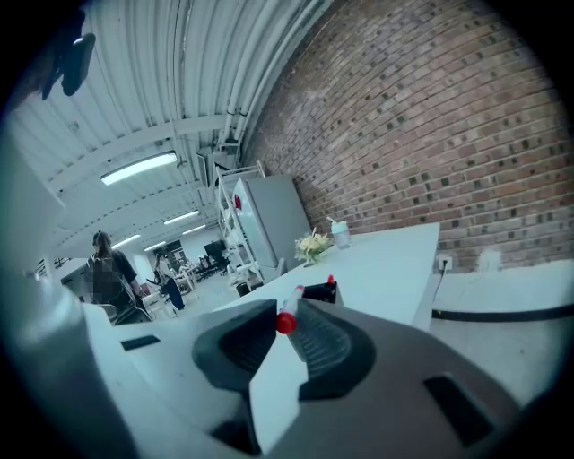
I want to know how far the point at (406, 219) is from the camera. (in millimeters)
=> roughly 691 mm
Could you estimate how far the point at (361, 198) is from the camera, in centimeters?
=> roughly 91.7 cm
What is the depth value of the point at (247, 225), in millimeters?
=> roughly 1358 mm
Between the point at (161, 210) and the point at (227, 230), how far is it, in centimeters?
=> roughly 234.8 cm
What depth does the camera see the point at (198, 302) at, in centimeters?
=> roughly 276.2 cm
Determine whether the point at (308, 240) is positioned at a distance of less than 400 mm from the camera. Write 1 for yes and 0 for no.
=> 0
